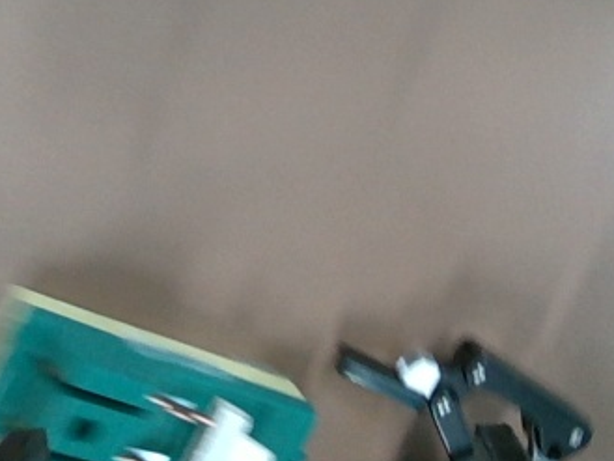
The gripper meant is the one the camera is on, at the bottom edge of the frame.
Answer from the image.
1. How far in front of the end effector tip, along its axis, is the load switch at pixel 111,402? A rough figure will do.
About 0.06 m.
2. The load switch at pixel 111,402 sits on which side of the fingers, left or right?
That's left.
